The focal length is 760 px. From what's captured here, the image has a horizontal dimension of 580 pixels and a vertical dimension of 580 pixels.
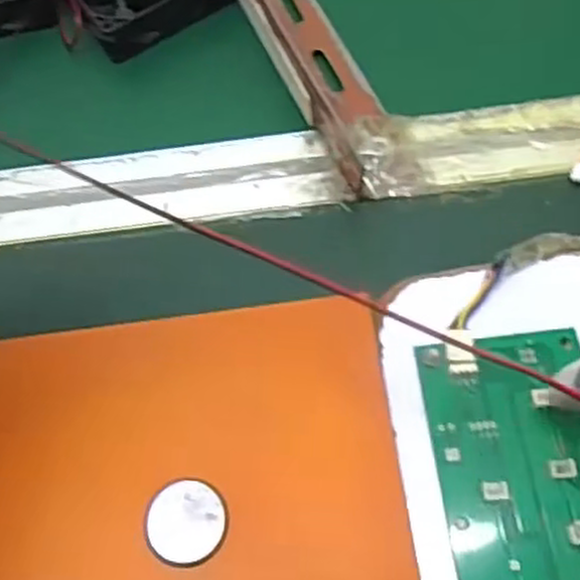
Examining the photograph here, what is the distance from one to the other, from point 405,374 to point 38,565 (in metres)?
0.156

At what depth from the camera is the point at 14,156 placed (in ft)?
1.459

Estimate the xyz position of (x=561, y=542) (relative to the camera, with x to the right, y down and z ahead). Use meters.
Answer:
(0.097, 0.089, 0.283)

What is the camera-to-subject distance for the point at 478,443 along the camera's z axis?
298 mm

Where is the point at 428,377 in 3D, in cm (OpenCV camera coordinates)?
(5.5, 3.4, 30.8)

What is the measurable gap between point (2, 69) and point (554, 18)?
377 mm

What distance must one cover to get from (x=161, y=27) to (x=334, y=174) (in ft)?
0.426

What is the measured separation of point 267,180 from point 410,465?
0.492 ft

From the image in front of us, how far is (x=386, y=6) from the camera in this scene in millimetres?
562

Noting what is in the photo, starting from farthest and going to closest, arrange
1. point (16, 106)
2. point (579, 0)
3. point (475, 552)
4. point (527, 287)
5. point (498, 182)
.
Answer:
point (579, 0)
point (16, 106)
point (498, 182)
point (527, 287)
point (475, 552)

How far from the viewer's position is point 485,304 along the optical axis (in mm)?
316

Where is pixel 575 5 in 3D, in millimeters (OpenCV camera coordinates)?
(202, -201, 526)

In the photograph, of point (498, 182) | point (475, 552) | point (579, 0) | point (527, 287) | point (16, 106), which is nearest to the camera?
point (475, 552)

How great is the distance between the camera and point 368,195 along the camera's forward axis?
0.359m

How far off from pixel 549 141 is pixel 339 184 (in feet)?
0.346

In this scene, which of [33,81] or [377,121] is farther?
[33,81]

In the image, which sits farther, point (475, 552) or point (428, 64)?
point (428, 64)

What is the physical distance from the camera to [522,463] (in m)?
0.294

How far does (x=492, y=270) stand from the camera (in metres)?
0.320

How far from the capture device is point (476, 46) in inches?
21.99

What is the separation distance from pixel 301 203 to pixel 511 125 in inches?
4.44

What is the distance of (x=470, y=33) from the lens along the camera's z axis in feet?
1.829

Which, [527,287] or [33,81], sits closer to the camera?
[527,287]
